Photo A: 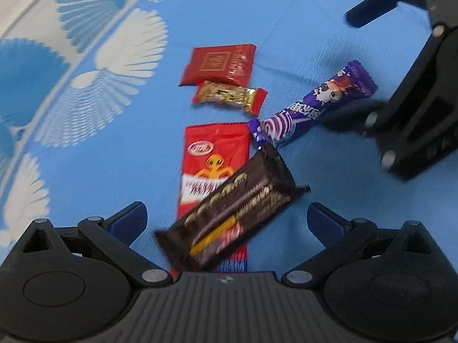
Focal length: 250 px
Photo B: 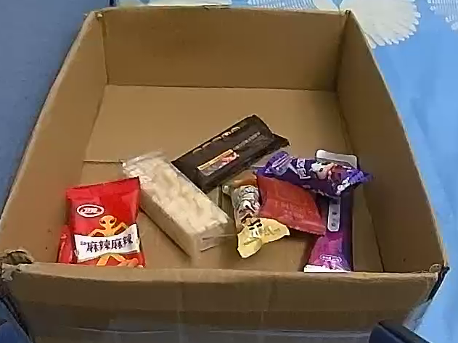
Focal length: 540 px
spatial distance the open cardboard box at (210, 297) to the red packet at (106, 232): 15.1 cm
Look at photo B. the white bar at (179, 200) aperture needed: 4.6 cm
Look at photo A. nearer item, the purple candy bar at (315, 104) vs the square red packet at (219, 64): The purple candy bar
